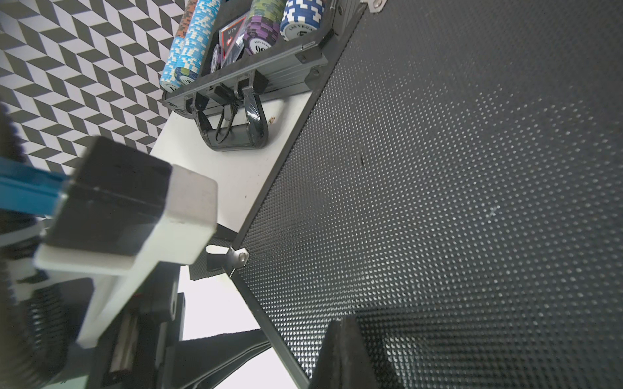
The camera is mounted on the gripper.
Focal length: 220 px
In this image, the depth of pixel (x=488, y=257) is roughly 8 cm.
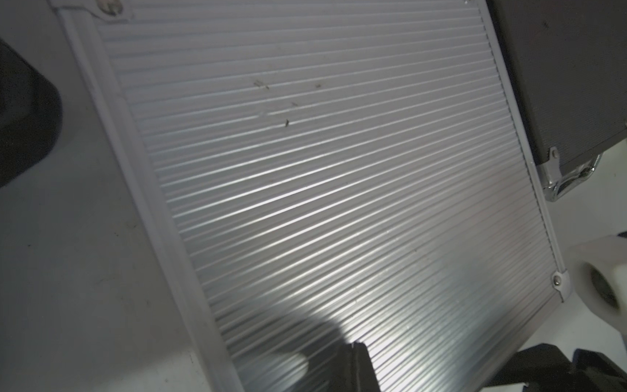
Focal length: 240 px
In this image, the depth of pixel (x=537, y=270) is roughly 14 cm.
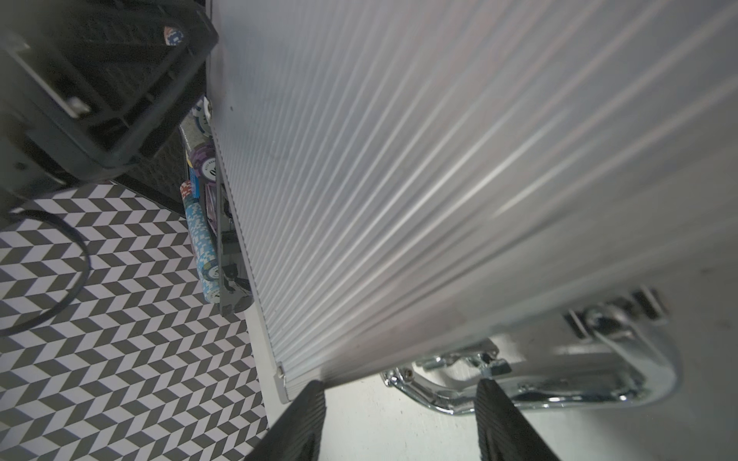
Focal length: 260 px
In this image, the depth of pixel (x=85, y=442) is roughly 47 cm.
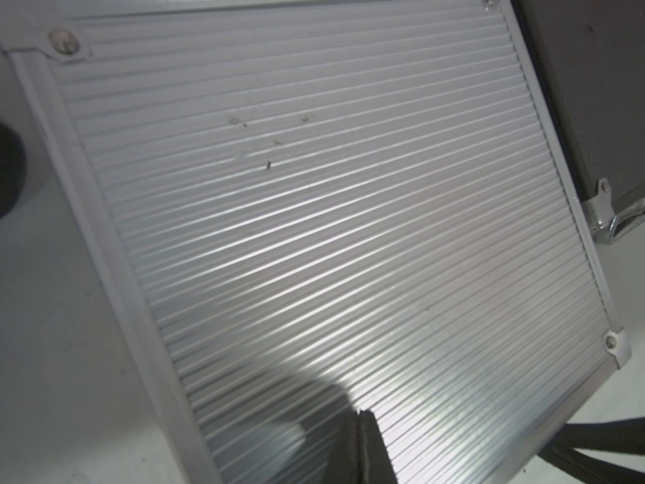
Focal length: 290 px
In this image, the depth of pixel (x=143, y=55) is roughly 8 cm.
